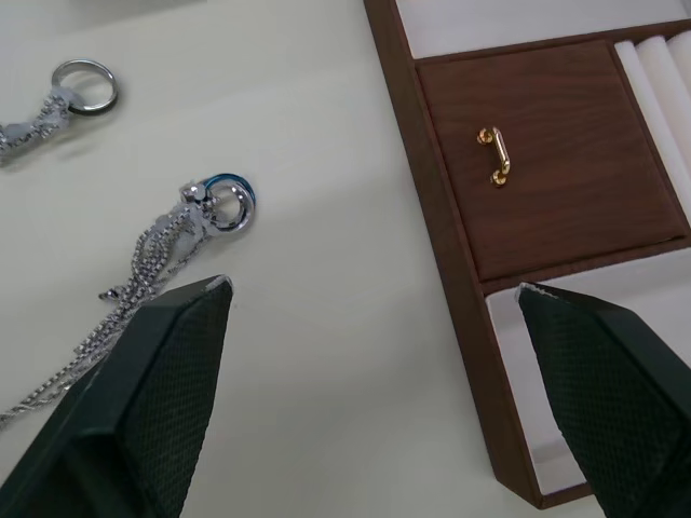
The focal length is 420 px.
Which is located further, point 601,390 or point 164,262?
point 164,262

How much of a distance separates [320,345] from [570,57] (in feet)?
0.468

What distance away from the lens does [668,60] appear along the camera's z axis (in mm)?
175

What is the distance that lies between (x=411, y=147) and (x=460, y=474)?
12.1 cm

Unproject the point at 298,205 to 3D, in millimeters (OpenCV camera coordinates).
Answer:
(-17, -20, 164)

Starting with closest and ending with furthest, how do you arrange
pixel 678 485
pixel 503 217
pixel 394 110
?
pixel 678 485
pixel 503 217
pixel 394 110

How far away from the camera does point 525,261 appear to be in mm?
138

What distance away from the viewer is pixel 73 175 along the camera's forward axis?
16.0 cm

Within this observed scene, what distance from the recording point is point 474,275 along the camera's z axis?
0.441ft

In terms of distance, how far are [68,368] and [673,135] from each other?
0.252 meters

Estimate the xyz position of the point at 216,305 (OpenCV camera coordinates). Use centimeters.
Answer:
(-2.7, 1.1, 9.1)

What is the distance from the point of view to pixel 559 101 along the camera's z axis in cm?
15.2

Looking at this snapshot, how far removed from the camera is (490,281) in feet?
0.445

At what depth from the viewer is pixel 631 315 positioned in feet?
0.239

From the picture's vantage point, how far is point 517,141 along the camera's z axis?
14.7 cm

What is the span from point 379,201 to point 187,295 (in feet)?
0.332

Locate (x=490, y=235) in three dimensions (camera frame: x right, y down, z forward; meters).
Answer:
(0.049, -0.007, 0.139)

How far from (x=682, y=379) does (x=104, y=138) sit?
0.617 ft

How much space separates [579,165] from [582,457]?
106 millimetres

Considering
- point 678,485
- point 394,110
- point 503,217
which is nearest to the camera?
point 678,485

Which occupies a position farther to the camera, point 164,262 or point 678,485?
point 164,262

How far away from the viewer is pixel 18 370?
0.473 feet
